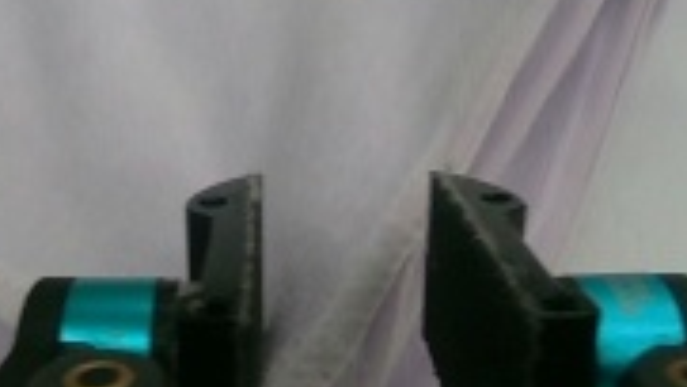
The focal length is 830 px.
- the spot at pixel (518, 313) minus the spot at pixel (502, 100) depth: -5.9 centimeters
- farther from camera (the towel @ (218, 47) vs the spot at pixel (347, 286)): The towel @ (218, 47)
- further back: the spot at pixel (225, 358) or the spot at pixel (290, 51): The spot at pixel (290, 51)
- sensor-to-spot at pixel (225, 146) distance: 14.8 centimeters
